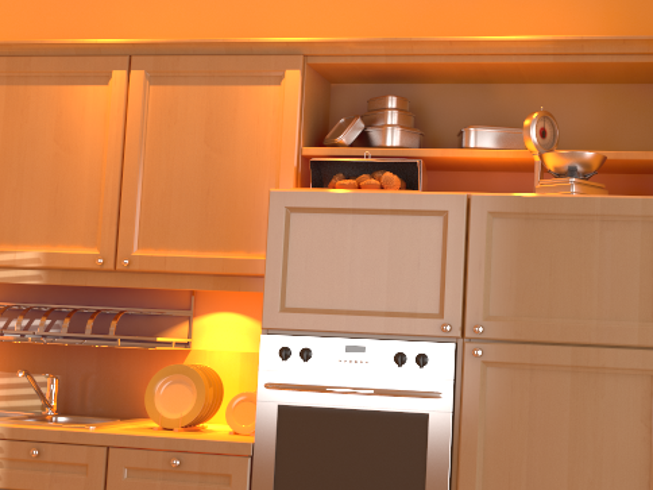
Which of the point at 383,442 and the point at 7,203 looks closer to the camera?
the point at 383,442

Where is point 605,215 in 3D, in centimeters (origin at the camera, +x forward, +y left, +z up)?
(327, -77, 8)

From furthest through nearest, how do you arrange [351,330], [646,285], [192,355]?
[192,355] > [351,330] > [646,285]

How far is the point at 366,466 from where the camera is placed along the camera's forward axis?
339 cm

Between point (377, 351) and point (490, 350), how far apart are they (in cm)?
33

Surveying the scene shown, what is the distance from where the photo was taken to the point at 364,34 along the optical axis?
414cm

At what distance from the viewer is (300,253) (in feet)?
11.5

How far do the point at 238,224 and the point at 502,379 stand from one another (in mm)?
1042

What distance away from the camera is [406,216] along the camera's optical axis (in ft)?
11.3

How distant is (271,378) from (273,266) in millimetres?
325

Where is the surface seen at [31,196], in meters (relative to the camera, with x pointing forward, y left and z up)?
(4.07, 0.98, 0.16)

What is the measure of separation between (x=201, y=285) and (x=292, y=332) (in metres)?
0.51

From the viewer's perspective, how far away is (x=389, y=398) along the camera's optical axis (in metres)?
3.39

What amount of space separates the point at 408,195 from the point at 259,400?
0.73 meters

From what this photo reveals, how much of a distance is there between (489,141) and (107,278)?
1327 millimetres

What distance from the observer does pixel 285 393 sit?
3478mm

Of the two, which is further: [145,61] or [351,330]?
[145,61]

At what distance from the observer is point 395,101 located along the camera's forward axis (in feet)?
12.8

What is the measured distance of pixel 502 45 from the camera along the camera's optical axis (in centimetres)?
366

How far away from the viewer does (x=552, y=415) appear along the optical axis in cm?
327

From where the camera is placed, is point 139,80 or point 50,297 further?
point 50,297

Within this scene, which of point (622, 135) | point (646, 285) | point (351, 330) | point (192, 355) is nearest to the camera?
point (646, 285)

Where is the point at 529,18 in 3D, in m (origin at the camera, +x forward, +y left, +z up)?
(3.98, -0.68, 0.76)
